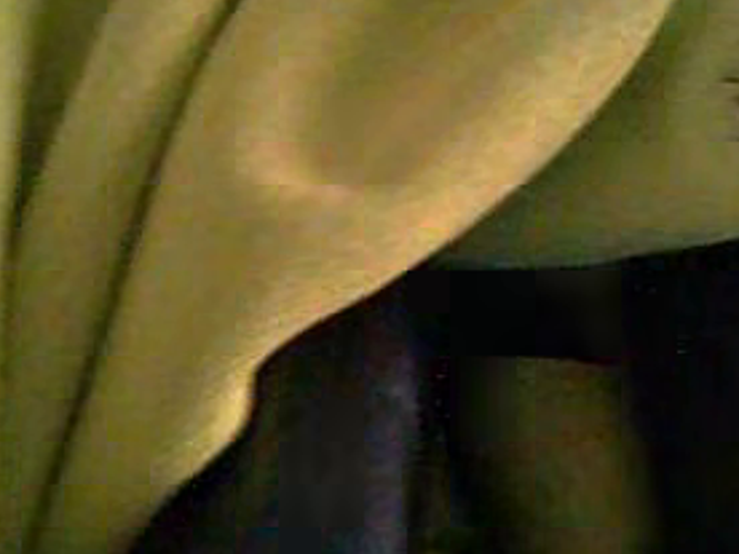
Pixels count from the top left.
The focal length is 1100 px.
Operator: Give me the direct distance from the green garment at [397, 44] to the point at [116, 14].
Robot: 17 millimetres.
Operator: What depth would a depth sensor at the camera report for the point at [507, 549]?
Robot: 77 millimetres.
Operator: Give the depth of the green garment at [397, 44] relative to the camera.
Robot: 69 millimetres.
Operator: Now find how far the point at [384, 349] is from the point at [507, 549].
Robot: 22 millimetres.
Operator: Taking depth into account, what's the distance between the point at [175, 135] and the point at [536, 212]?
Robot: 24 millimetres.
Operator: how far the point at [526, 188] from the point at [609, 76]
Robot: 9 millimetres.
